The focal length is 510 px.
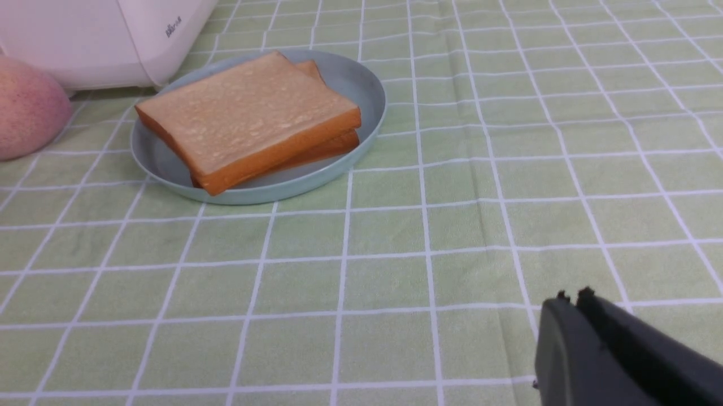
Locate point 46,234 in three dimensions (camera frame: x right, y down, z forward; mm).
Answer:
(-210, 14, 331)

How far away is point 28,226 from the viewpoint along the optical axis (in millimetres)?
339

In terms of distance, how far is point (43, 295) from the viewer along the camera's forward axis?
29.3 centimetres

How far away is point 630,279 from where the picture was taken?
0.263 metres

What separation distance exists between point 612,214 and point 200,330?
9.33 inches

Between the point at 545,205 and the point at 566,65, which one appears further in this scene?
the point at 566,65

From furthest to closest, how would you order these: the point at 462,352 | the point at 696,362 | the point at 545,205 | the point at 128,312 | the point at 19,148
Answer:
the point at 19,148 → the point at 545,205 → the point at 128,312 → the point at 462,352 → the point at 696,362

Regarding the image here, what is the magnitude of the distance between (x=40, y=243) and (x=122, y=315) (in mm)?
96

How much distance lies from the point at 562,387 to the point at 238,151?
0.880 feet

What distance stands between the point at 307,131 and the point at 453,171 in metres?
0.099

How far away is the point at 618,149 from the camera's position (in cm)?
33.9

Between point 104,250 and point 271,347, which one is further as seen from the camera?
point 104,250

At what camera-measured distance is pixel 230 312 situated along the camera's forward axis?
27.2cm

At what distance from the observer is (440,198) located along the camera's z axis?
1.051 feet

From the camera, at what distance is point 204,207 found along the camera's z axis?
336mm

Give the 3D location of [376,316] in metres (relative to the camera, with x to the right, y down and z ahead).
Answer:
(0.002, 0.053, 0.261)

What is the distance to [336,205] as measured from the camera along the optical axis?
12.80 inches

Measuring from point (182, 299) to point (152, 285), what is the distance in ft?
0.077

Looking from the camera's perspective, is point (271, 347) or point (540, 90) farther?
point (540, 90)

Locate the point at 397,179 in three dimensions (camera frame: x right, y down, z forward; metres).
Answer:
(0.017, -0.022, 0.338)

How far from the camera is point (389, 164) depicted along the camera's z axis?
350 mm

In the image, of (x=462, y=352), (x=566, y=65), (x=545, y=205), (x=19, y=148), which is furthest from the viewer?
(x=566, y=65)

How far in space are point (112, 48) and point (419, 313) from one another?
318mm
